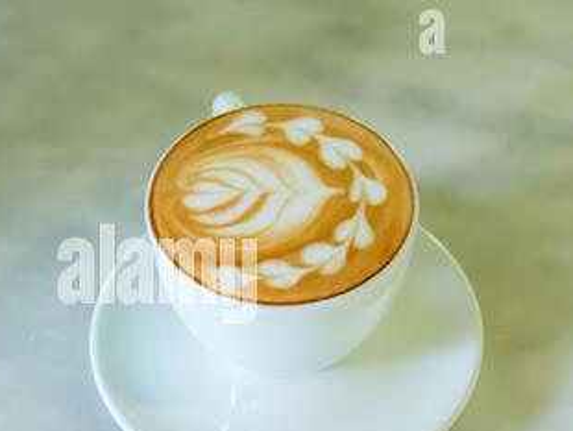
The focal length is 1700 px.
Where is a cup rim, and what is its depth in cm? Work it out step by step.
Location: (304, 302)
Endpoints: (145, 200), (418, 221)
Span in the image = sqrt((418 - 145)^2 + (221 - 200)^2) = 274 px
Actual span ≈ 9.9 cm
Depth = focal length * actual span / span in the image = 1700 * 9.9 / 274 = 61.4 cm
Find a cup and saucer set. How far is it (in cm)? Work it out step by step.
Location: (292, 363)
Endpoints: (97, 385), (481, 341)
Span in the image = sqrt((481 - 97)^2 + (385 - 341)^2) = 387 px
Actual span ≈ 14.6 cm
Depth = focal length * actual span / span in the image = 1700 * 14.6 / 387 = 64.1 cm
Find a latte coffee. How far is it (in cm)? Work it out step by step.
Location: (283, 202)
Endpoints: (148, 197), (413, 209)
Span in the image = sqrt((413 - 148)^2 + (209 - 197)^2) = 265 px
Actual span ≈ 9.7 cm
Depth = focal length * actual span / span in the image = 1700 * 9.7 / 265 = 62.2 cm
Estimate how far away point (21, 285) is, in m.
0.71
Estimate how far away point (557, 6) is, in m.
0.79
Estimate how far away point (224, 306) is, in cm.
60.5
